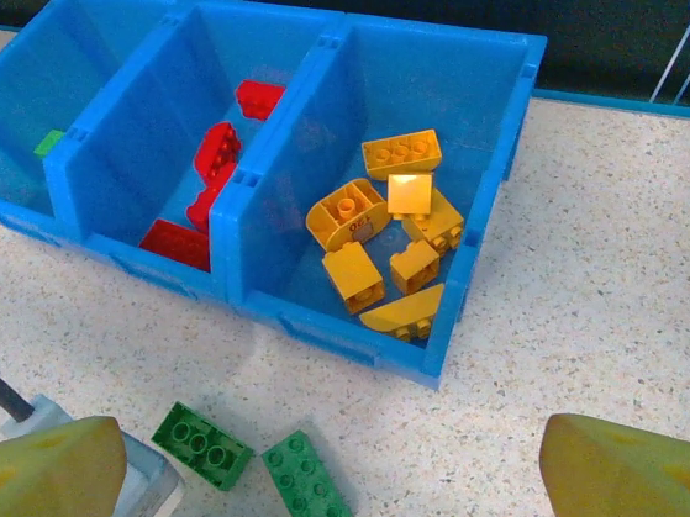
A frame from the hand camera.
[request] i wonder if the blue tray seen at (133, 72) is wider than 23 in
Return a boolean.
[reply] False
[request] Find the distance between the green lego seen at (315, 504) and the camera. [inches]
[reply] ~11.9 in.
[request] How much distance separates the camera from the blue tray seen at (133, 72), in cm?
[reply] ~39.0 cm.
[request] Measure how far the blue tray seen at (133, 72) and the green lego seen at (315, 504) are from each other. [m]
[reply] ~0.352 m.
